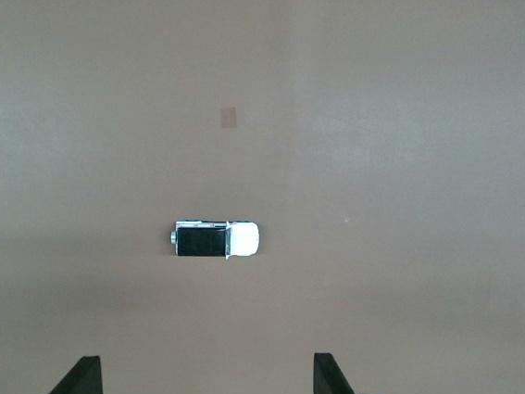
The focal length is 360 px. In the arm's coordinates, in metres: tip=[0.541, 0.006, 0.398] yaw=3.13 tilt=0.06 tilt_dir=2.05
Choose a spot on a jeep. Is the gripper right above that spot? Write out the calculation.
Jeep: at (216, 240)
Where the gripper would land: (218, 233)
Offset right in the picture ≈ -0.003 m
Offset up in the picture ≈ -0.010 m
Picture right, in the arm's axes = (cos(yaw), sin(yaw)) = (cos(3.13), sin(3.13)) = (-1.000, 0.012)
Picture up, in the arm's axes = (-sin(yaw), cos(yaw)) = (-0.012, -1.000)
Move = offset right * picture right + offset up * picture up = -0.003 * (-1.000, 0.012) + (-0.010) * (-0.012, -1.000) = (0.003, 0.010) m
Goal = tip + move = (0.541, 0.006) + (0.003, 0.010) = (0.544, 0.016) m
Distance to move = sqrt(0.003^2 + 0.010^2) = 0.010 m
Lined up (within 0.02 m)? 0.010 < 0.02, so yes
